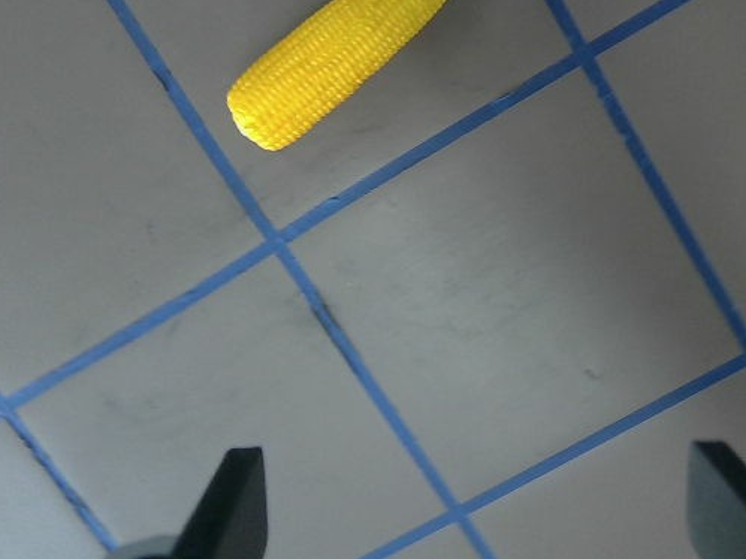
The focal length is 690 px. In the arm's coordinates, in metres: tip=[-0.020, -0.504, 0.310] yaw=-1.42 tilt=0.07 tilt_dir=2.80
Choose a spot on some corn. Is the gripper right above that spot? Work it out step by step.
Corn: at (320, 63)
Where the gripper would land: (450, 219)
Offset right in the image ≈ -0.077 m
Offset up in the image ≈ 0.102 m
Image right, in the arm's axes = (cos(yaw), sin(yaw)) = (cos(-1.42), sin(-1.42)) = (0.150, -0.989)
Image up, in the arm's axes = (-sin(yaw), cos(yaw)) = (0.989, 0.150)
Move = offset right × image right + offset up × image up = -0.077 × (0.150, -0.989) + 0.102 × (0.989, 0.150) = (0.089, 0.091) m
Target = tip + move = (-0.020, -0.504) + (0.089, 0.091) = (0.069, -0.413) m
Length of the move = √(0.089² + 0.091²) = 0.127 m
Lined up (within 0.02 m)? 0.127 ≥ 0.02, so no
